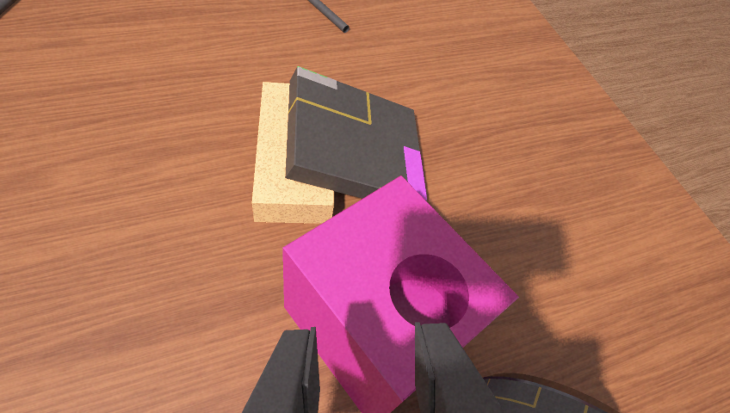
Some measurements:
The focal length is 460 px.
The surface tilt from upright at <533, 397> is 53 deg.
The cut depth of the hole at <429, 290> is 2.3cm.
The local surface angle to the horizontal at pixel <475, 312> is 0 deg.
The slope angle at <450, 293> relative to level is 90 deg.
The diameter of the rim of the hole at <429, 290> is 2.8cm.
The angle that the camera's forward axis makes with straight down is 33 deg.
